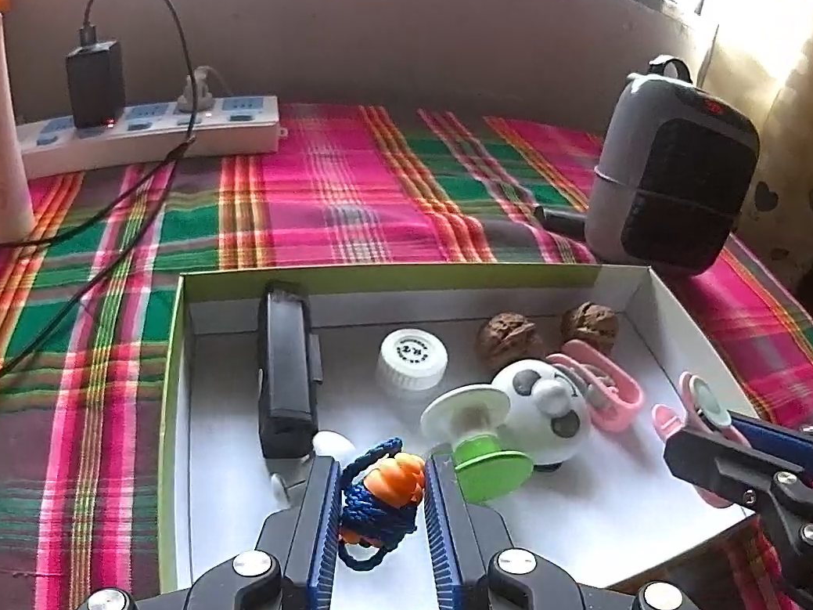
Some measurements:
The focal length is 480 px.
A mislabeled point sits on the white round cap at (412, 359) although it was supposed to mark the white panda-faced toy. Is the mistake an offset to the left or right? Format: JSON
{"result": "left"}
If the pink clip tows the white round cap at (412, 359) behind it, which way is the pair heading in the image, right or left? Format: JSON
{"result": "right"}
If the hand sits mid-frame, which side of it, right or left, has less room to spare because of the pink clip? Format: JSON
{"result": "right"}
